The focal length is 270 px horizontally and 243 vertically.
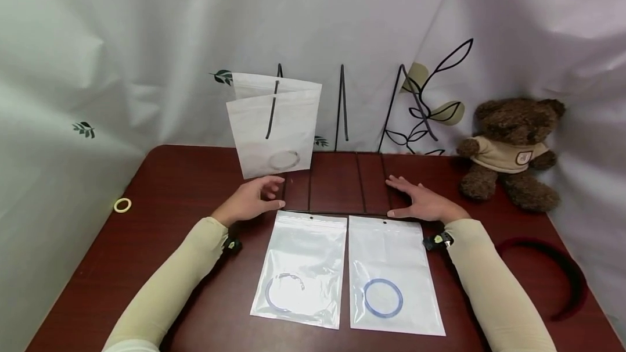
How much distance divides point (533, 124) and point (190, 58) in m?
0.690

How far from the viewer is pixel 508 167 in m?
0.631

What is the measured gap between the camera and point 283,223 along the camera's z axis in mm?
595

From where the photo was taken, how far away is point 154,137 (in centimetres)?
70.4

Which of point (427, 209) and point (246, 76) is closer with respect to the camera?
point (246, 76)

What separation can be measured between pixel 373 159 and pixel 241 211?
1.329 feet

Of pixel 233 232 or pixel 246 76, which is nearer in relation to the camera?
pixel 246 76

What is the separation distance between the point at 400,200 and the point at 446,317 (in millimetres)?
272

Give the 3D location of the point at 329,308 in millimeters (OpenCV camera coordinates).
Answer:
(30, 268, 483)

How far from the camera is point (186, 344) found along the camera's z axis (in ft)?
1.436

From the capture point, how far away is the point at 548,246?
0.549 metres

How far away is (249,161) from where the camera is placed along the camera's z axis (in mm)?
565

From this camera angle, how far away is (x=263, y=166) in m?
0.595

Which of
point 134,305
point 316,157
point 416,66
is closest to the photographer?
point 134,305

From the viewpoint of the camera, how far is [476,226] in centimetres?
49.3

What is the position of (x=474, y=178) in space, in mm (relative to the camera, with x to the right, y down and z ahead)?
(364, 5, 623)

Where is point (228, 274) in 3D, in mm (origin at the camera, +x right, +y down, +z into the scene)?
(-168, 216, 516)

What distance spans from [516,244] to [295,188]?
480 mm

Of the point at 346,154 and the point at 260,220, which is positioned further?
the point at 346,154

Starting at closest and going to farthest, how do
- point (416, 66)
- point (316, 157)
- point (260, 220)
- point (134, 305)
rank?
point (134, 305), point (416, 66), point (260, 220), point (316, 157)

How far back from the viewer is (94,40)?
478 millimetres

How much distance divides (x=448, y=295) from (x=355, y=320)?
0.185 metres

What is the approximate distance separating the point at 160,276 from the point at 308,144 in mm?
382
